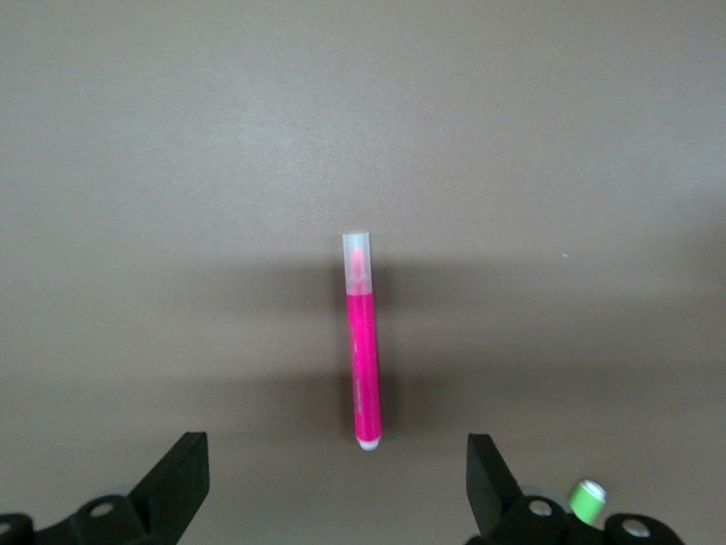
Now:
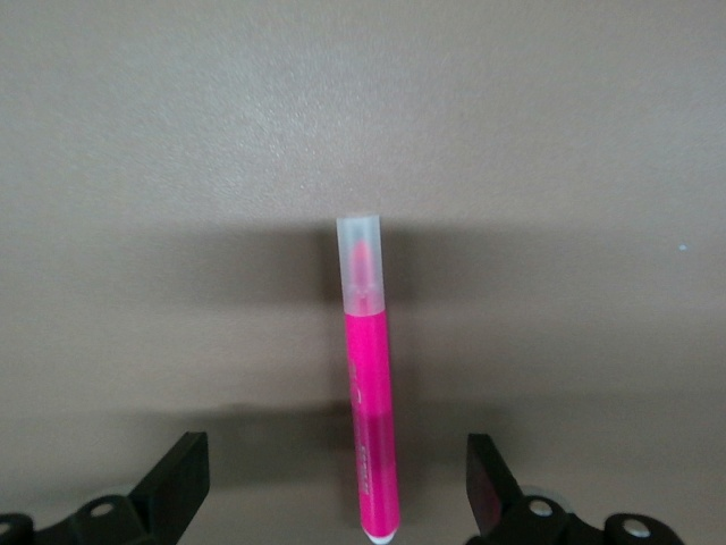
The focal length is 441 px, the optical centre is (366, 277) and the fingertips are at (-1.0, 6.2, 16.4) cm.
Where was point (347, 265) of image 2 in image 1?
[349, 263]
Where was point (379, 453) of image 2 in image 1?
[368, 386]
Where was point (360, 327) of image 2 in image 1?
[356, 302]
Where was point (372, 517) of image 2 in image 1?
[363, 428]
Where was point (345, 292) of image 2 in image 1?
[347, 281]
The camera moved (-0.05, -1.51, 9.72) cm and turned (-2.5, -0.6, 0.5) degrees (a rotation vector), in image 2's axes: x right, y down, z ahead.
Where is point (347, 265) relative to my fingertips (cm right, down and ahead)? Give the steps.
Same point in image 1: (349, 263)
Lens distortion: small
Corrected for the turn = (349, 263) rotated by (2.5, 0.6, -0.5) degrees = (353, 244)
Shift in y = 244 - 265 = -21 px
Pixels from centre = 244 - 277 = -33 px
Depth = (focal length * move down - pixels from centre * move ahead) / shift = (441 * (-1.51) - (-33) * 9.72) / (-21) = (-665.91 - (-320.76)) / (-21) = -345.15 / (-21) = 16.4 cm
Right of the camera = (x - centre x) * depth / focal length = (347 - 366) * 16.4 / 441 = -0.7 cm
Down from the camera = (y - centre y) * depth / focal length = (265 - 277) * 16.4 / 441 = -0.4 cm
From the fingertips = (right, down, depth) - fingertips = (-0.7, -0.4, 16.4) - (-1.0, 6.2, 16.4) = (0.3, -6.6, 0.0) cm
Is that point where the fingertips would close? no
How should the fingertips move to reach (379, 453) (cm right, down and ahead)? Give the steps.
Same point in image 1: (368, 386)
Lens distortion: small
Corrected for the turn = (368, 386) rotated by (2.5, 0.6, -0.5) degrees = (373, 366)
Shift in y = 366 - 453 = -87 px
Pixels from centre = 366 - 277 = 89 px
Depth = (focal length * move down - pixels from centre * move ahead) / shift = (441 * (-1.51) - 89 * 9.72) / (-87) = (-665.91 - 865.08) / (-87) = -1530.99 / (-87) = 17.6 cm
Right of the camera = (x - centre x) * depth / focal length = (379 - 366) * 17.6 / 441 = 0.5 cm
Down from the camera = (y - centre y) * depth / focal length = (453 - 277) * 17.6 / 441 = 7.0 cm
From the fingertips = (right, down, depth) - fingertips = (0.5, 7.0, 17.6) - (-1.0, 6.2, 16.4) = (1.5, 0.8, 1.2) cm
Is that point where the fingertips would close? maybe
